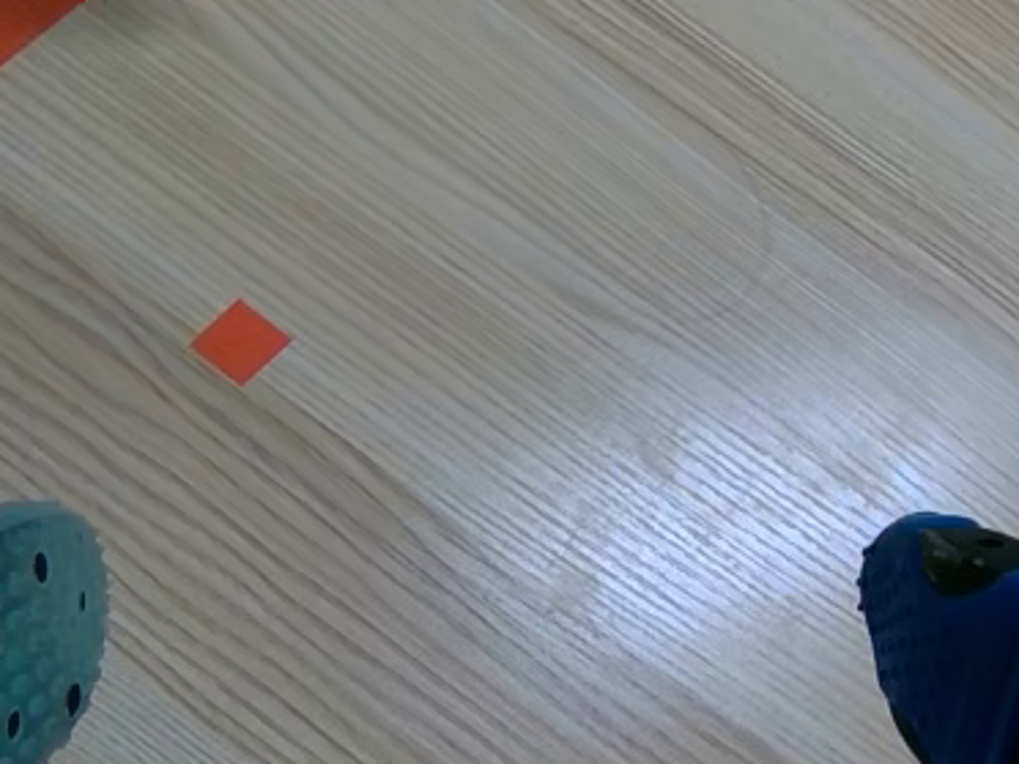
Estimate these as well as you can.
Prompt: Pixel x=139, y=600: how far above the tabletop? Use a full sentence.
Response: Pixel x=139, y=600 is 0.0 centimeters above the tabletop.

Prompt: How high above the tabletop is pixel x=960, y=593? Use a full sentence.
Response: Pixel x=960, y=593 is 20.1 centimeters above the tabletop.

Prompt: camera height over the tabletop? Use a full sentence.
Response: The camera is 28.9 centimeters above the tabletop.

